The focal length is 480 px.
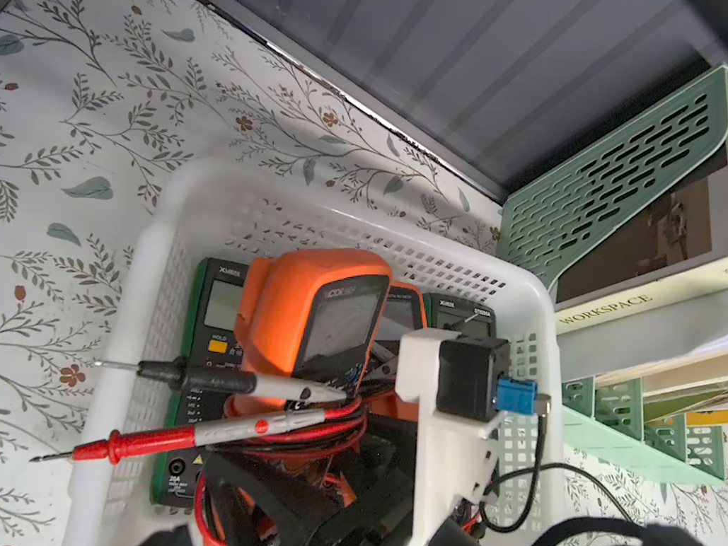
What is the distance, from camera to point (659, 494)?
23.07 inches

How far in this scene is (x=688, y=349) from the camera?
351mm

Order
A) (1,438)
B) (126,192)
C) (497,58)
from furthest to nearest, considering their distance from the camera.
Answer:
(497,58) → (126,192) → (1,438)

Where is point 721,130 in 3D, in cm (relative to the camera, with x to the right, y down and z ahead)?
(28.6, -10.6, 35.3)

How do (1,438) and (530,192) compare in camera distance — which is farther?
(530,192)

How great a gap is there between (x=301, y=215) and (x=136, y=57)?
0.216 meters

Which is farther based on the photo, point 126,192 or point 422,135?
point 422,135

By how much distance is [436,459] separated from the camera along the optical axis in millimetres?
221

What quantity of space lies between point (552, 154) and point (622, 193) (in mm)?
162

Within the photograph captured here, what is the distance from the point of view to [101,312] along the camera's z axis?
0.371m

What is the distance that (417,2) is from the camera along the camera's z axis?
0.469 metres

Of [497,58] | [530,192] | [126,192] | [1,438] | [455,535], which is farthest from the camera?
[530,192]

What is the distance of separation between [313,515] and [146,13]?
0.440 metres

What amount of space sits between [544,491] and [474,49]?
16.07 inches

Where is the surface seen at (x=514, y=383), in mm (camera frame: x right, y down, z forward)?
(71, 48, 215)

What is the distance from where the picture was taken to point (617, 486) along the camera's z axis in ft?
1.825

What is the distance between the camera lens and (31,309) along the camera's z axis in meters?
0.354

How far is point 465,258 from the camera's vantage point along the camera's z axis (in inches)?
16.05

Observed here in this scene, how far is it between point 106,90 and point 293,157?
0.160 m

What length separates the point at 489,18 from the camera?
459 millimetres

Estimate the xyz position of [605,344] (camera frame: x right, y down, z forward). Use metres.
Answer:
(0.230, 0.063, 0.426)

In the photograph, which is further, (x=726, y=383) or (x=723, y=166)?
(x=726, y=383)

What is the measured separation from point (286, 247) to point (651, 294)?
303mm
